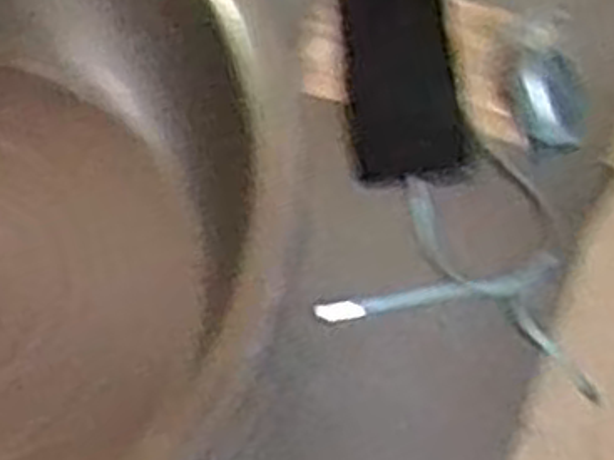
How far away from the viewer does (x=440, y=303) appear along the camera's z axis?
684mm

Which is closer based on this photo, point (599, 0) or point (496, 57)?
point (496, 57)

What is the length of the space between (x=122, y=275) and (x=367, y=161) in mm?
173

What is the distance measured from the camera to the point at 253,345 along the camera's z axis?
0.735m

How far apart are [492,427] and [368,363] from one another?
0.272 ft

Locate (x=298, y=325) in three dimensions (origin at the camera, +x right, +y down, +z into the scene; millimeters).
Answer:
(-5, 59, 723)

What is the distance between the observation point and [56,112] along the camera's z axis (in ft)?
2.379

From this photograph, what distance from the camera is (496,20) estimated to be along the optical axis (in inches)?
29.18

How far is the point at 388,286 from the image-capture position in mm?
709

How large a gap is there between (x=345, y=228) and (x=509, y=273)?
4.09 inches

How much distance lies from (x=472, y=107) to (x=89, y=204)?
10.07 inches

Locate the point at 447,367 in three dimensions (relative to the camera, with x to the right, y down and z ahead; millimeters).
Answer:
(83, 81, 692)

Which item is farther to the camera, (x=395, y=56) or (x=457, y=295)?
(x=395, y=56)

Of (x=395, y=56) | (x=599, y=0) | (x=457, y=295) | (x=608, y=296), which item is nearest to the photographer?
(x=457, y=295)

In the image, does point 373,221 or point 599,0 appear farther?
point 599,0

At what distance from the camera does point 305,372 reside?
72.7cm

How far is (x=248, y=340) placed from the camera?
73.6 cm

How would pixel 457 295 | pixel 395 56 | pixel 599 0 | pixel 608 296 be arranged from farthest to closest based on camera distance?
pixel 608 296 → pixel 599 0 → pixel 395 56 → pixel 457 295

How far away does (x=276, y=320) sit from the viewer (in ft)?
2.383

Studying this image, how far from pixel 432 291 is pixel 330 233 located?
0.074 m

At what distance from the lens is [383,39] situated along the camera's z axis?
761mm

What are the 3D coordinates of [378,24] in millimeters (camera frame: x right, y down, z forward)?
(47, -135, 762)

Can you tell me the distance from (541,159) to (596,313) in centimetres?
86.4
